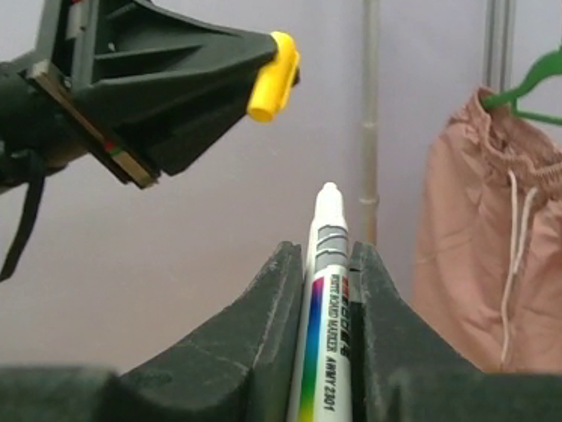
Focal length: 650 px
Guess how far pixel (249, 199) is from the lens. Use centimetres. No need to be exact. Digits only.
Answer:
84
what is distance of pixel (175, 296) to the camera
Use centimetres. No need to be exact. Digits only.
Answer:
84
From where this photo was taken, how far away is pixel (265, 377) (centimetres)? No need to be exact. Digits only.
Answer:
8
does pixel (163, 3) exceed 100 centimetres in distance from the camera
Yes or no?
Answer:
No
